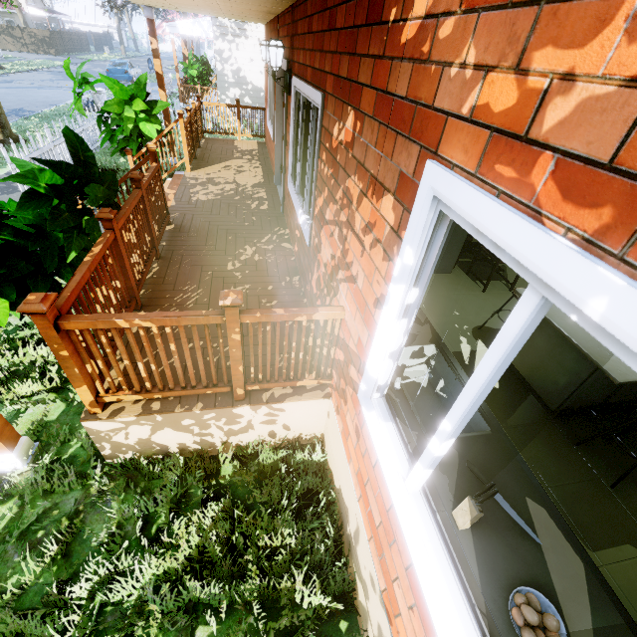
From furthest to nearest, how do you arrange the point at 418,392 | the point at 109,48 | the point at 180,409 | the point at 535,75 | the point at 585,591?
the point at 109,48, the point at 180,409, the point at 418,392, the point at 585,591, the point at 535,75

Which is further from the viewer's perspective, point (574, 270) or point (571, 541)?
point (571, 541)

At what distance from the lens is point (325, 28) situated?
2547 mm

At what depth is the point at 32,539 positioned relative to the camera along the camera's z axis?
8.14 feet

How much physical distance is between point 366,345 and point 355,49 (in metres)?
1.78

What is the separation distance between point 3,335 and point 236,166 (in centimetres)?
589

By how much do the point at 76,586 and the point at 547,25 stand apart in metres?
3.59

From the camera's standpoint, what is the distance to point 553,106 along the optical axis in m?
0.71

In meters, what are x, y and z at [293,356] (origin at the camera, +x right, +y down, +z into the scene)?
(-0.20, 0.31, 2.56)

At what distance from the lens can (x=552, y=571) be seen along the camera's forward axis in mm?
1280

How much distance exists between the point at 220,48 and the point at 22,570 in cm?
1901

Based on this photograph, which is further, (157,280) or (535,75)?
(157,280)

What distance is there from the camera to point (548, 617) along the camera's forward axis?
3.59 feet

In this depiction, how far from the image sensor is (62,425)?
321cm

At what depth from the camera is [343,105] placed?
7.14 feet

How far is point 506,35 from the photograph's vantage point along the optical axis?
0.83 metres

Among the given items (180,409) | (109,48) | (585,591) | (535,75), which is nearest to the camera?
(535,75)

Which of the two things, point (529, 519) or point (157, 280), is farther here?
point (157, 280)

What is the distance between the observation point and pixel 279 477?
118 inches

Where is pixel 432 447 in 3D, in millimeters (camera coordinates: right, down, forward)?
(455, 514, 1271)

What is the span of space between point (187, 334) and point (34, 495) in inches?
71.1

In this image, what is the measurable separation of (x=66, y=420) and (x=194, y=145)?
7.02 meters

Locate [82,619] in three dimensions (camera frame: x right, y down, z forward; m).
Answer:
(-1.58, 2.01, 2.13)
